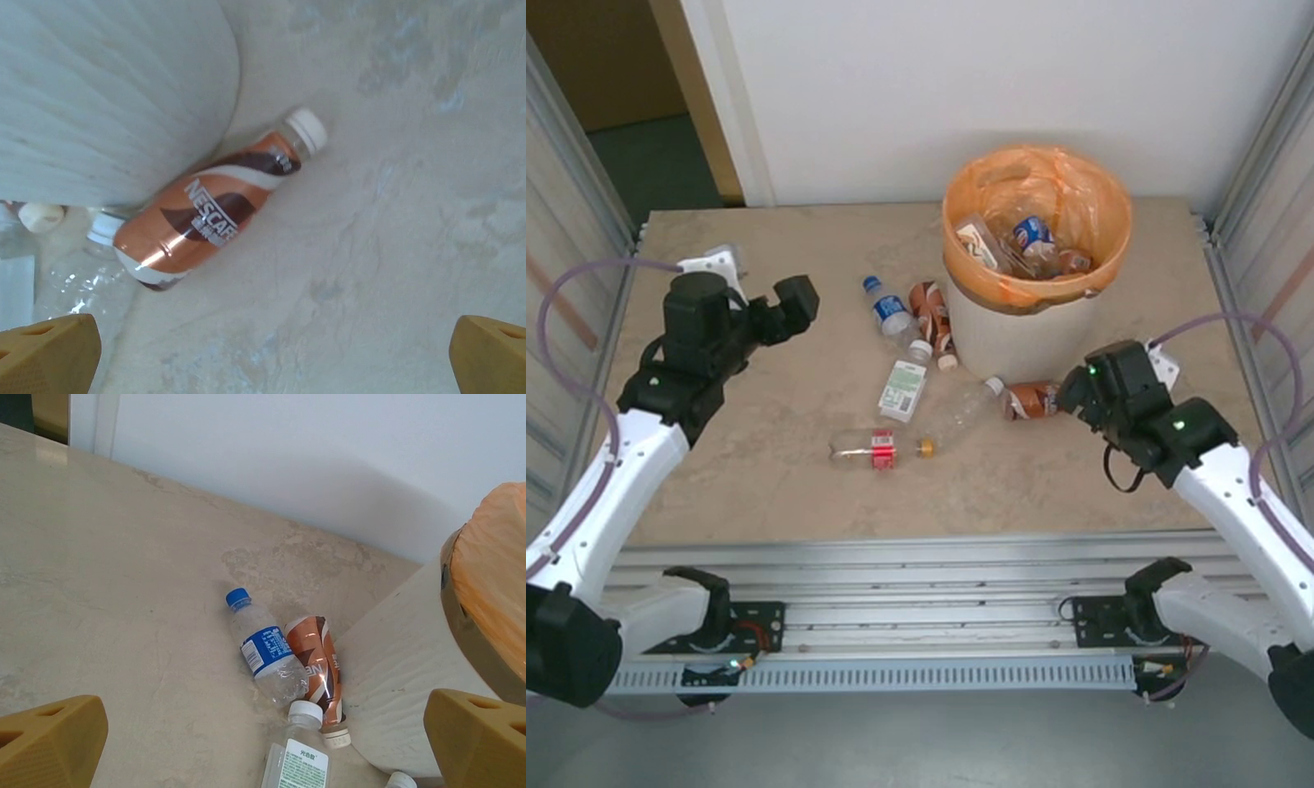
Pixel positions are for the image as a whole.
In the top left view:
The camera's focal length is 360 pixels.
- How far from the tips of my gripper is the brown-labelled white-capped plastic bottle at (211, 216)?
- approx. 145 mm
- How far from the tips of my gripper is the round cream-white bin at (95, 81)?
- approx. 139 mm
